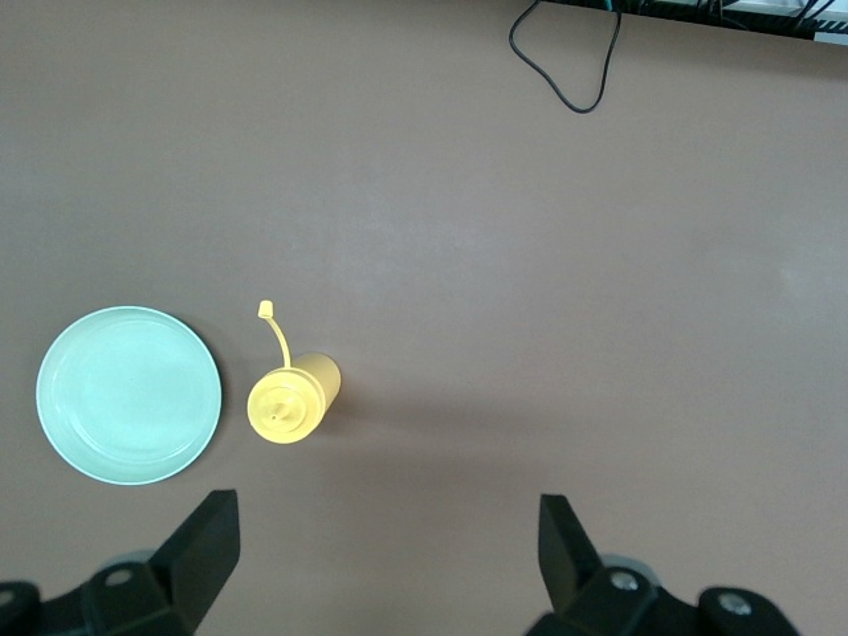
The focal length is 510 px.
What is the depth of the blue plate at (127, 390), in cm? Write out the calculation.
Real size ≈ 19.8 cm
Edge pixels: (64, 331), (193, 459)
Size in the image = √((193 − 64)² + (459 − 331)²) = 182 px
Distance = focal length × real size / size in the image = 510 × 19.8 / 182 = 55.5 cm
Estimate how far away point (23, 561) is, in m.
0.58
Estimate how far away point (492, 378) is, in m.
0.60
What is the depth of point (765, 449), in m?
0.62
